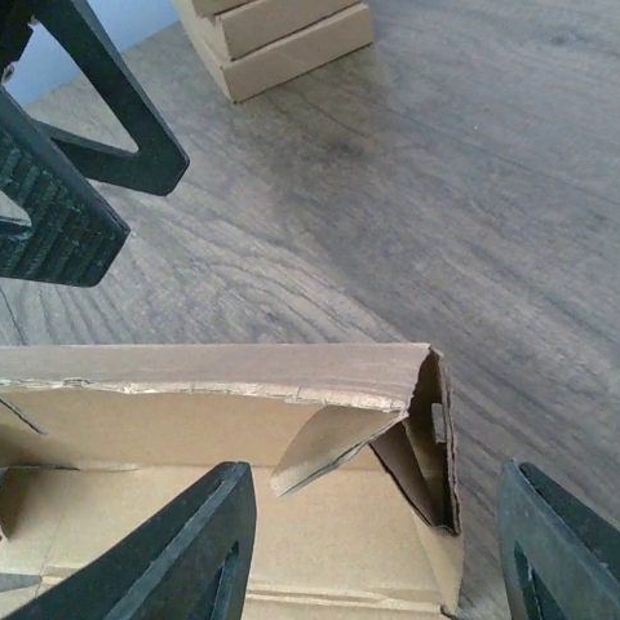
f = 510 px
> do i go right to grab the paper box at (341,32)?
No
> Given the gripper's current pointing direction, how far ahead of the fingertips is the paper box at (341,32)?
40.2 cm
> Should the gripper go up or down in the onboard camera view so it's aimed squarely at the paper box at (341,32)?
Up
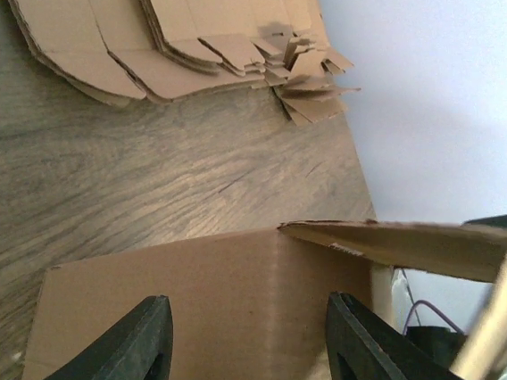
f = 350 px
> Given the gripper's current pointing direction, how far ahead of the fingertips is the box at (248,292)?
1.1 cm
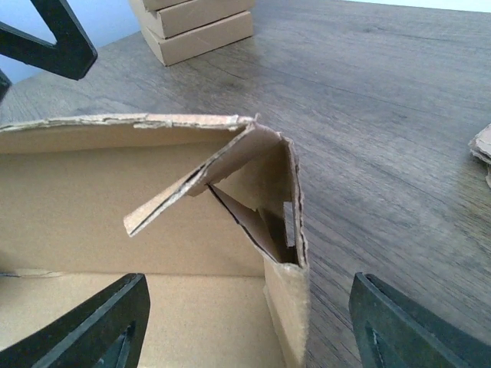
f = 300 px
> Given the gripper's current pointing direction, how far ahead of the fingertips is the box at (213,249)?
5.0 cm
